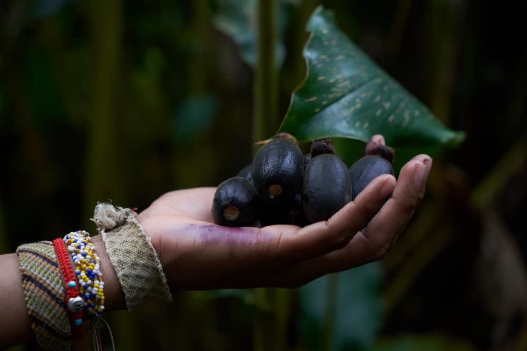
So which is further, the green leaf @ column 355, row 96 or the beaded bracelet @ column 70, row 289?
The green leaf, I'd say.
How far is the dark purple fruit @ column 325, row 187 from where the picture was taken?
Around 38.8 centimeters.
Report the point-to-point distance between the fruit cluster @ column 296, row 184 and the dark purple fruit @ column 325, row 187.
About 2.6 centimeters, straight-line.
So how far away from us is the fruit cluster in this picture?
40.9 centimeters, roughly.
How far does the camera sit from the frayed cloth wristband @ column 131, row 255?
The camera is 39.4 centimeters from the frayed cloth wristband @ column 131, row 255.
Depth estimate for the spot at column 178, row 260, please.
39.4 centimeters.
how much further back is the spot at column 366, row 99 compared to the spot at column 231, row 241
by 8.3 centimeters
